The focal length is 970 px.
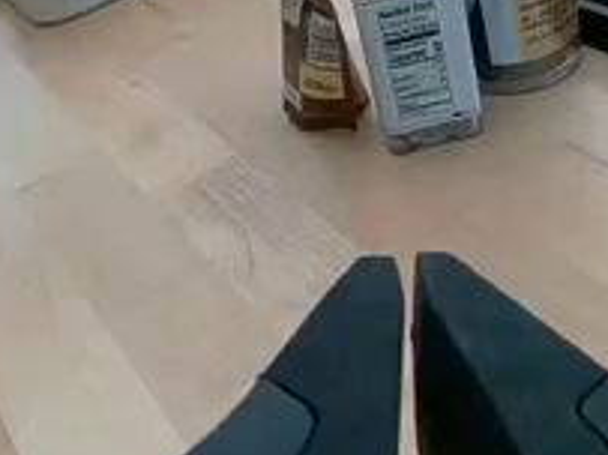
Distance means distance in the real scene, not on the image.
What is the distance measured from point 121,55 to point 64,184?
13.1 cm

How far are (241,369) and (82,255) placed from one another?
0.367 ft

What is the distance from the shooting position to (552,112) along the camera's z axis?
0.412 meters

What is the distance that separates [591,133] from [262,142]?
0.488 ft

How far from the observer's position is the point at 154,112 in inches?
19.76

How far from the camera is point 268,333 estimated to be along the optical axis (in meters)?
0.346

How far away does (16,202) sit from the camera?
460mm

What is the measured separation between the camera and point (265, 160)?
0.439 m

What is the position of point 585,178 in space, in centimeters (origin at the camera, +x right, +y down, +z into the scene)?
(10.7, -1.9, 37.0)

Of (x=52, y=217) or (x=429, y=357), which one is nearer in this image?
(x=429, y=357)

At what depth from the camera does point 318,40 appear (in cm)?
41.3

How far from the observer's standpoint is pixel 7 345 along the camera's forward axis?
1.239 feet

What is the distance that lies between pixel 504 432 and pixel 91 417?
28.3cm

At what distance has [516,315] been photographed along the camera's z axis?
0.088 m

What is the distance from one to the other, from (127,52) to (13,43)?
0.347ft

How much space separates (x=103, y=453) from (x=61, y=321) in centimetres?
7.7

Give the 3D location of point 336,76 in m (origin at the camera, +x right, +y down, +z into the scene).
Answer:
(0.014, -0.067, 0.420)

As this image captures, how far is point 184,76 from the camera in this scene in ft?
1.724

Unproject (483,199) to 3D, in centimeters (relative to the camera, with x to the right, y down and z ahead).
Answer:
(6.9, -1.2, 37.6)
